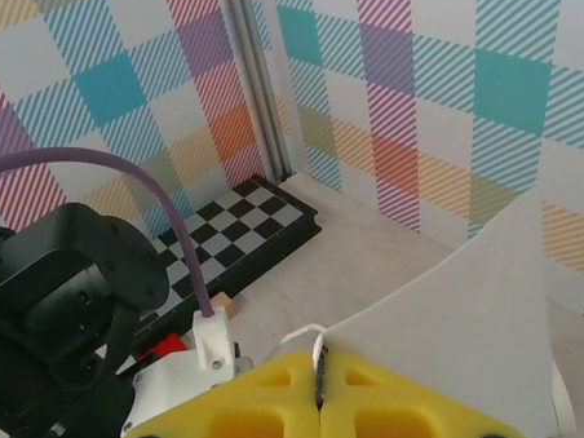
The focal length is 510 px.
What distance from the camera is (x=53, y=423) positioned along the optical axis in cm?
28.3

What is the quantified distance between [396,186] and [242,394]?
2.469 ft

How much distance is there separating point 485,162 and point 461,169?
1.66 inches

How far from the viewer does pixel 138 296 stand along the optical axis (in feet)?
0.864

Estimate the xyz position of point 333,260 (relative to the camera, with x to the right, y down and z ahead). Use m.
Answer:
(0.068, 0.065, 0.818)

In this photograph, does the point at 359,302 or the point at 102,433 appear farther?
the point at 359,302

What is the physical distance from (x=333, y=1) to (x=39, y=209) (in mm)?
518

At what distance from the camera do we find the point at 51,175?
0.745 m

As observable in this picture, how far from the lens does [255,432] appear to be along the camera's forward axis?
73 mm

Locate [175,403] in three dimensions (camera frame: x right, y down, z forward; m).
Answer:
(-0.067, 0.106, 0.301)

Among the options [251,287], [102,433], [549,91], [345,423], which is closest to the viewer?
[345,423]

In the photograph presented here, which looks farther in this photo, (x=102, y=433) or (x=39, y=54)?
(x=39, y=54)

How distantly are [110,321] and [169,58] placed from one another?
2.054 feet

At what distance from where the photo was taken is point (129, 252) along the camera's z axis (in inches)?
10.93

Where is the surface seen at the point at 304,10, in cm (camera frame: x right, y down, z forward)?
(1.8, -30.5, 72.8)

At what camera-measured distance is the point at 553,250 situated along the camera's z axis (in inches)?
24.78

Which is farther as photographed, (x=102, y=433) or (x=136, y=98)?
(x=136, y=98)

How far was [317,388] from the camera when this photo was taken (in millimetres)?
77

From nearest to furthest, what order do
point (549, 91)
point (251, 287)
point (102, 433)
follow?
point (102, 433) < point (549, 91) < point (251, 287)

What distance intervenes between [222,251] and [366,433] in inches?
29.94

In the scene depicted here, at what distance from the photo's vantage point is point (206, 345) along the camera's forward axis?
0.321 meters

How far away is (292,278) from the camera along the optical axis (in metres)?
0.807

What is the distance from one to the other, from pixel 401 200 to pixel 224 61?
38.3 cm
